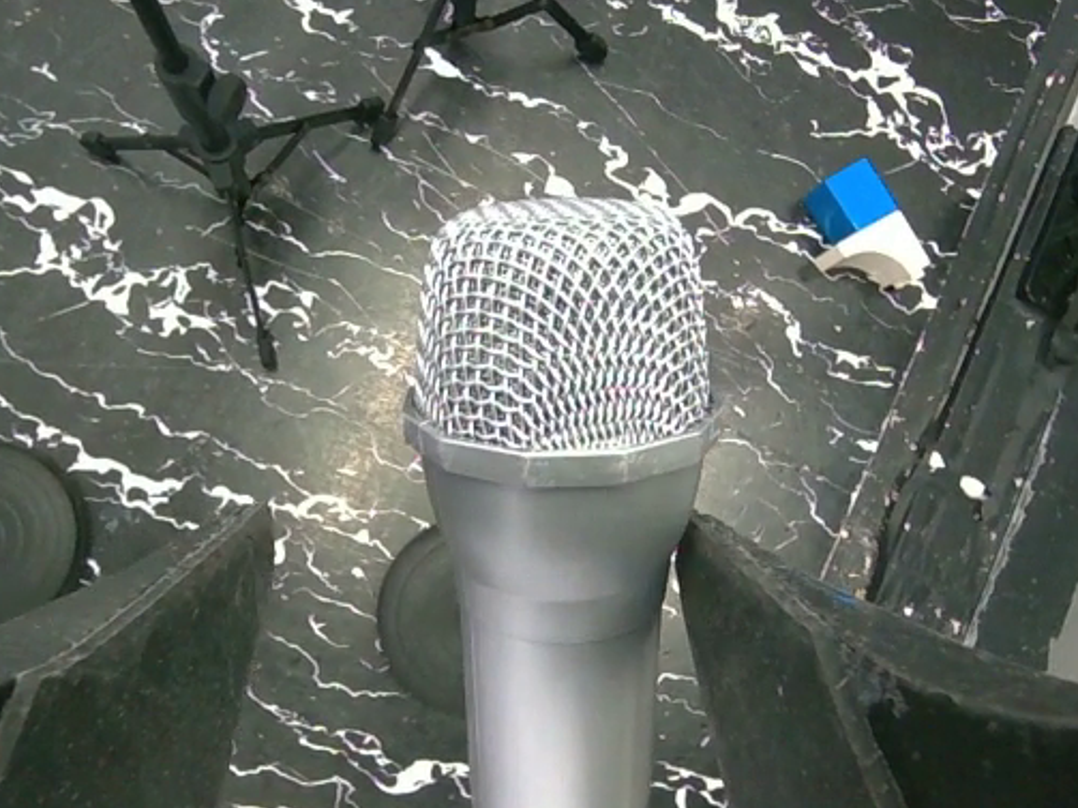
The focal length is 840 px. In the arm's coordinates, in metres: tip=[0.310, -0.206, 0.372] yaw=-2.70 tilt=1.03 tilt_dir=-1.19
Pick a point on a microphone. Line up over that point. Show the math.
Microphone: at (558, 408)
Spot straight below the gripper: (473, 529)
Offset right in the image ≈ 0.008 m
Offset up in the image ≈ 0.015 m
Image right, in the arm's axes = (cos(yaw), sin(yaw)) = (cos(-2.70), sin(-2.70)) = (-0.904, -0.427)
Image up, in the arm's axes = (-sin(yaw), cos(yaw)) = (0.427, -0.904)
Move = offset right · image right + offset up · image up = 0.008 · (-0.904, -0.427) + 0.015 · (0.427, -0.904) = (-0.001, -0.017) m
Target = tip + move = (0.310, -0.206) + (-0.001, -0.017) = (0.309, -0.223) m
Distance to move = √((-0.001)² + (-0.017)²) = 0.017 m
Lined up to begin with (within 0.02 m)? 0.017 < 0.02, so yes
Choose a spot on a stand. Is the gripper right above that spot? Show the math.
Stand: at (215, 140)
Spot straight below the gripper: (473, 529)
Offset right in the image ≈ -0.111 m
Offset up in the image ≈ 0.200 m
Image right, in the arm's axes = (cos(yaw), sin(yaw)) = (cos(-2.70), sin(-2.70)) = (-0.904, -0.427)
Image up, in the arm's axes = (-sin(yaw), cos(yaw)) = (0.427, -0.904)
Move = offset right · image right + offset up · image up = -0.111 · (-0.904, -0.427) + 0.200 · (0.427, -0.904) = (0.186, -0.133) m
Target = tip + move = (0.310, -0.206) + (0.186, -0.133) = (0.496, -0.339) m
Distance to move = √(0.186² + (-0.133)²) = 0.229 m
Lined up (within 0.02 m)? 0.229 ≥ 0.02, so no
